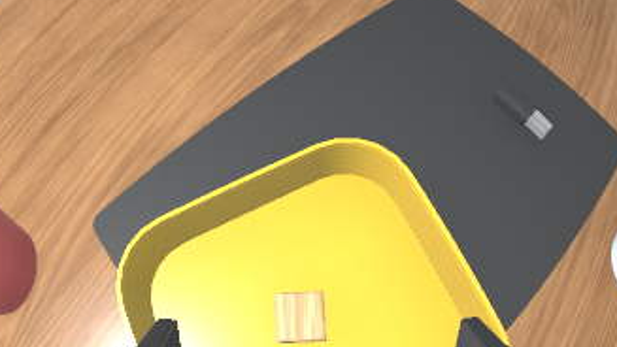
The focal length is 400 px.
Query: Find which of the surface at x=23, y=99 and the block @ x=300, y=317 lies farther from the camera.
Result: the surface at x=23, y=99
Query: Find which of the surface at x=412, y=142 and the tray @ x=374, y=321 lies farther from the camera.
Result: the surface at x=412, y=142
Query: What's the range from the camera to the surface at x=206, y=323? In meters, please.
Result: 0.185m
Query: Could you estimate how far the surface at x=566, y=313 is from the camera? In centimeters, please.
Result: 18.0cm
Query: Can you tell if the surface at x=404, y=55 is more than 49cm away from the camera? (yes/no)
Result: no
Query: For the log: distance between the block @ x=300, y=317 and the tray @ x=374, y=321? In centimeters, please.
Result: 4.2cm
